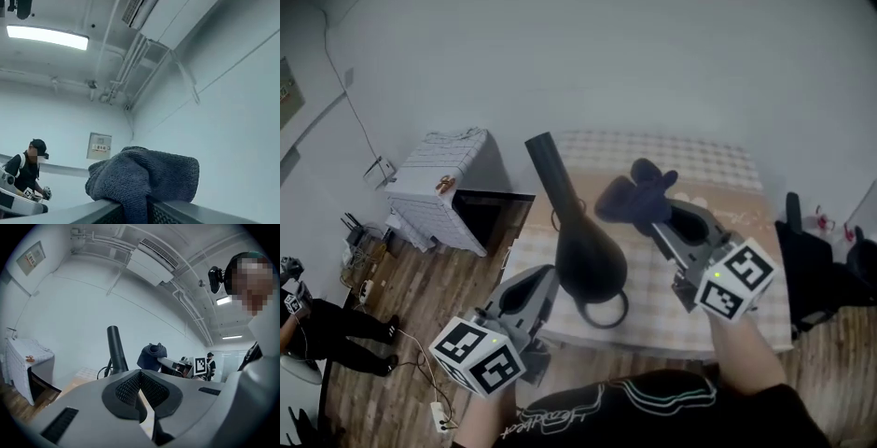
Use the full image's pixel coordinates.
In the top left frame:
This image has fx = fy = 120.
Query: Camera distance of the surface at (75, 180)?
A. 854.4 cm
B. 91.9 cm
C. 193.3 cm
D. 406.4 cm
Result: C
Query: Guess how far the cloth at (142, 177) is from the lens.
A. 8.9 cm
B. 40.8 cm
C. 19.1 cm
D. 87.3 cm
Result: A
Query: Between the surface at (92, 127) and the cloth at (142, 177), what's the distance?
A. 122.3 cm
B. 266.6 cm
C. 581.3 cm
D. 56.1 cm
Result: B
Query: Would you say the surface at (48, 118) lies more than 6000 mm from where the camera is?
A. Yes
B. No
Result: B
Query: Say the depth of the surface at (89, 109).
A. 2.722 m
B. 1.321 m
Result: A
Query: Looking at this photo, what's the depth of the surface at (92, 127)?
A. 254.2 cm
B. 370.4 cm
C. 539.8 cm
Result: A
